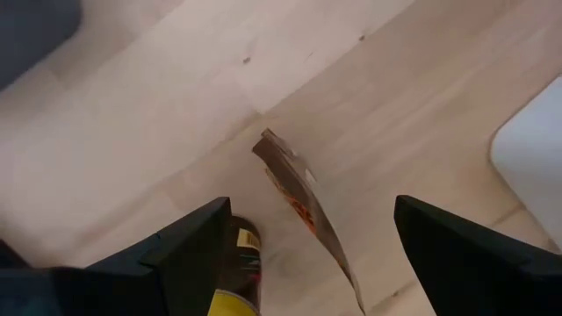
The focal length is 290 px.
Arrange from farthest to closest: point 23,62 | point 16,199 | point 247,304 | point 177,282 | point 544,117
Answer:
point 544,117 > point 16,199 > point 23,62 > point 247,304 > point 177,282

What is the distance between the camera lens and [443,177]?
23.3 cm

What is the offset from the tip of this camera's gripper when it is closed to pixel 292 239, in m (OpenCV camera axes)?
(-0.002, 0.044, 0.120)

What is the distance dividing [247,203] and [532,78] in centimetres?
24.8

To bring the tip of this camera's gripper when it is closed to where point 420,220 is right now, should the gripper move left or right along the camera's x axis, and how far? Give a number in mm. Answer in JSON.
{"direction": "right", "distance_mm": 33}

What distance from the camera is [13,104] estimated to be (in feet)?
0.635

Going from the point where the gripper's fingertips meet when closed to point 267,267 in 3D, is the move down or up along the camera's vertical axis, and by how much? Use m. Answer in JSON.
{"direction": "down", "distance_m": 0.068}

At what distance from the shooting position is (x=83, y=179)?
0.206 m

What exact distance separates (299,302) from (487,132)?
209 mm

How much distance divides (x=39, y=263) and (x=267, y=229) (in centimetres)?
17.5

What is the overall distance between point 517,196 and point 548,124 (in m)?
0.062

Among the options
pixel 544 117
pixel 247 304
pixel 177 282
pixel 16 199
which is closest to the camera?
pixel 177 282

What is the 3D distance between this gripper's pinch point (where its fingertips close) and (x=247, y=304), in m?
0.056

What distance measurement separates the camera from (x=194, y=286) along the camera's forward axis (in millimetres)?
79

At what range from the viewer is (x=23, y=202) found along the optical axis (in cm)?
20.5

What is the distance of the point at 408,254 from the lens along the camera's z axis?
3.79 inches

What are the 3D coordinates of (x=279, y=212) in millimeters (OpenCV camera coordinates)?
(-3, 41, 224)

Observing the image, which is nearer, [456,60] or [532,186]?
[456,60]

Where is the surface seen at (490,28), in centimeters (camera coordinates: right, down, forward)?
(15.8, -10.1, 21.5)

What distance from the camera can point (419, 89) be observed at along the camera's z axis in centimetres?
21.8

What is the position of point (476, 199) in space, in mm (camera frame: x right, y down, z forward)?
(163, 33, 239)

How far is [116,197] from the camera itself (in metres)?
0.211

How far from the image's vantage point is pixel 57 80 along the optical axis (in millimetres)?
194

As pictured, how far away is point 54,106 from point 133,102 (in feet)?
0.176

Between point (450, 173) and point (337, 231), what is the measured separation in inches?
4.13

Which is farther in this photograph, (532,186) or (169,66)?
(532,186)

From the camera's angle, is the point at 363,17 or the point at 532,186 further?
the point at 532,186
